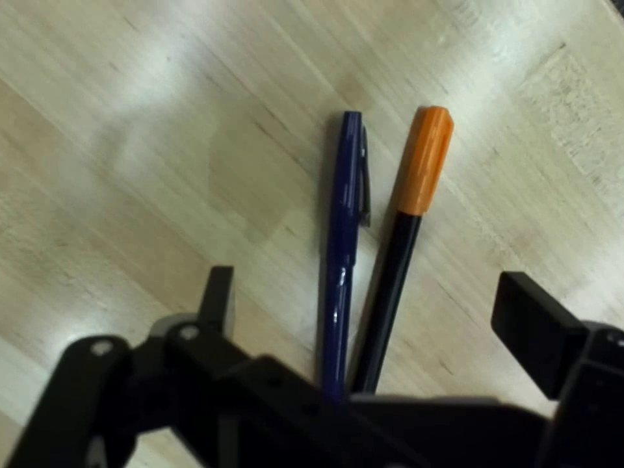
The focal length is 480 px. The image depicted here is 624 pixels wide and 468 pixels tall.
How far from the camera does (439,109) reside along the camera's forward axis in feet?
0.60

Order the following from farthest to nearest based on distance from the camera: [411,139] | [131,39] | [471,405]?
[411,139] > [131,39] > [471,405]

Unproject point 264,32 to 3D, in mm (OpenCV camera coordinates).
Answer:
(-18, -73, 173)

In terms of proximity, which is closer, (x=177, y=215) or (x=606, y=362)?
(x=606, y=362)

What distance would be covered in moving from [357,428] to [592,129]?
18.2 centimetres

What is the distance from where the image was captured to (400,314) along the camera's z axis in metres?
0.21

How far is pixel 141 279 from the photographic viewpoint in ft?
0.60

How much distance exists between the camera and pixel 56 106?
0.17m

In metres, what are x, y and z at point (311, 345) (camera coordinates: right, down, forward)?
(-0.001, 0.047, 0.202)

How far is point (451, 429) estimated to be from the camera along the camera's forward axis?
8.9cm

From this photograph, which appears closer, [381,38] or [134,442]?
[134,442]

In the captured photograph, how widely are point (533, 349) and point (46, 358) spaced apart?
0.579 feet

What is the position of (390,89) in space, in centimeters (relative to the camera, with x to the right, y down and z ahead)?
(3.0, -5.5, 18.5)

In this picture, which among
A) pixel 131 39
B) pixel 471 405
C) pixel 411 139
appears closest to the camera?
pixel 471 405

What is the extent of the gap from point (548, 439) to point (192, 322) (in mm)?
77

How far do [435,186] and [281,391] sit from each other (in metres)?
0.13

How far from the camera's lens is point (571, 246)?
213mm

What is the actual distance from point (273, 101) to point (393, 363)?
12.2cm

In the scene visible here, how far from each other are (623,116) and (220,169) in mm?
165

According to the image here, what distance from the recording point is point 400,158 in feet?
0.63

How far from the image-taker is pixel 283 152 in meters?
0.18

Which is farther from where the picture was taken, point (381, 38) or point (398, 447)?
point (381, 38)

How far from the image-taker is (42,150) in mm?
168
